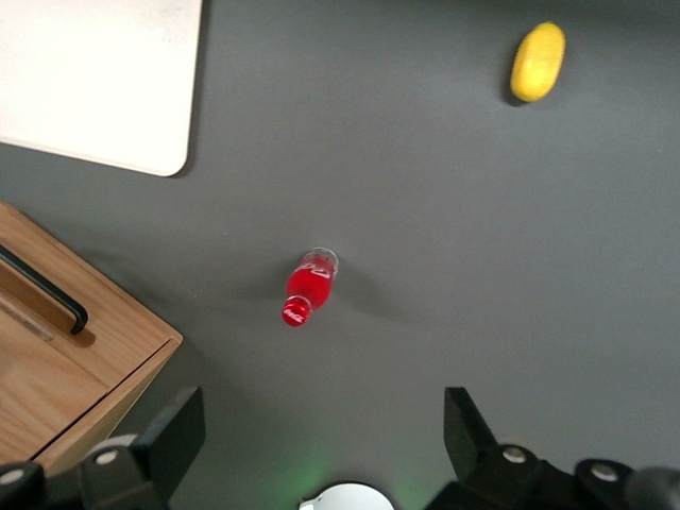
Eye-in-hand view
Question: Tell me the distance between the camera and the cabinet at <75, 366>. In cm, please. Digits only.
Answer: 47.6

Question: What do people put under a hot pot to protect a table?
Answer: a trivet

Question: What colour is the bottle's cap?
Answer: red

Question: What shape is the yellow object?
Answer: a long oval

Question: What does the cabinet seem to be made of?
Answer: It seems to be made of wood.

